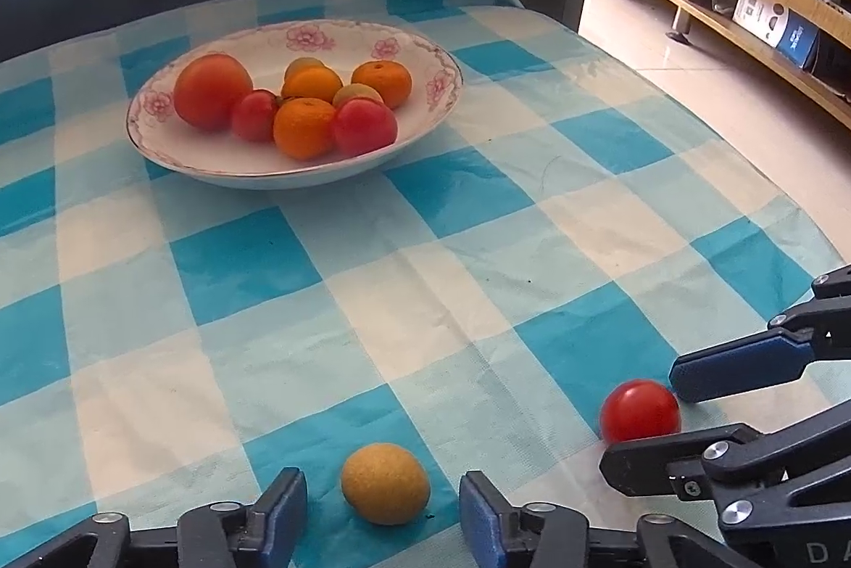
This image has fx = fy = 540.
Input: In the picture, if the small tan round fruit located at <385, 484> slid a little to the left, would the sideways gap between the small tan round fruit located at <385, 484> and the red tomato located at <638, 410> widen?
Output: yes
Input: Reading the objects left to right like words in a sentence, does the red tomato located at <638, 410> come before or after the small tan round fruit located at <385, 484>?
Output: after
